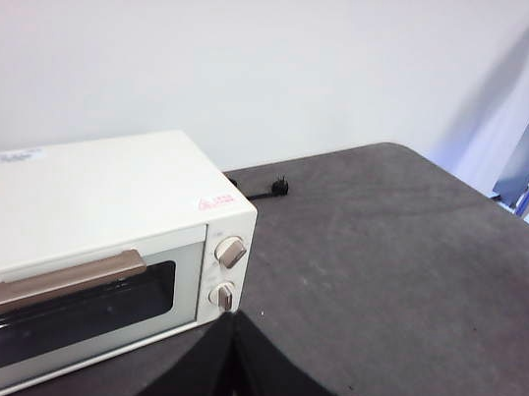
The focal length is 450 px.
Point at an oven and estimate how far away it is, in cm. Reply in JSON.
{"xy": [77, 255], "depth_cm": 41.1}
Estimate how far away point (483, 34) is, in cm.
109.9
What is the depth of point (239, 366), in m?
0.107
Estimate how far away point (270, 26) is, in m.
0.799
